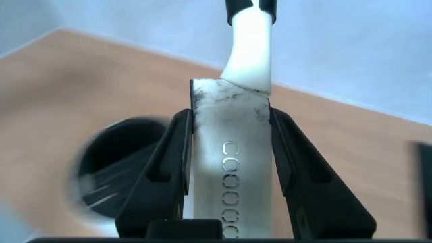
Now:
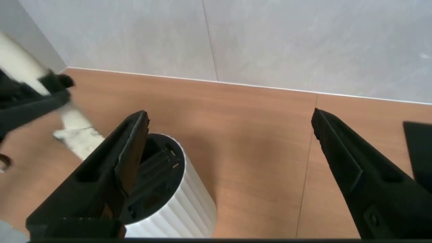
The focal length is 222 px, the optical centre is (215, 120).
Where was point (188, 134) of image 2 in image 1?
hidden
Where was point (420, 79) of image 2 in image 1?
out of view
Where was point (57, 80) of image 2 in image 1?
moved
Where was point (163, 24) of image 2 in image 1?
out of view
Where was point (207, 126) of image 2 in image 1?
hidden
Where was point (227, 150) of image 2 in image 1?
hidden
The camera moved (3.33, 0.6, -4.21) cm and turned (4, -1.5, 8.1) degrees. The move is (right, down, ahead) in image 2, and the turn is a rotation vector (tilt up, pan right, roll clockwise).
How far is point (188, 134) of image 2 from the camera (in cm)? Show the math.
Match in image 1: hidden, so can't triangulate
Depth ≈ 63.6 cm
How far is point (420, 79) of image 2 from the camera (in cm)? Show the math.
Match in image 1: out of view, so can't triangulate
Depth ≈ 54.2 cm
